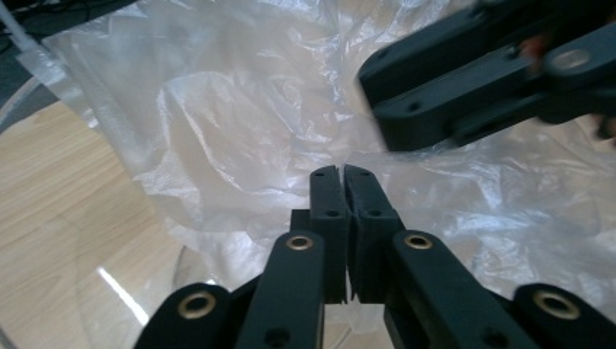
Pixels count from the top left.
Guess how far the surface at column 35, row 22 is from the lens. Reply in plain English. Answer: 142.8 cm.
How far away from the viewer does the surface at column 154, row 303 sit? Reply in plain English. Answer: Looks like 22.0 cm.
How far would I have to move to get from the surface at column 64, row 149 to the surface at column 35, row 22 in a straight line? Reply in plain English. Answer: About 166.8 cm apart.
At what distance from the camera does the surface at column 404, row 279 appear? Reply in plain English. Answer: 6.5 cm, roughly.
Estimate the depth separation of the surface at column 116, row 157 relative to the surface at column 185, row 261. Reply in plain English. Answer: Close to 4.5 cm.
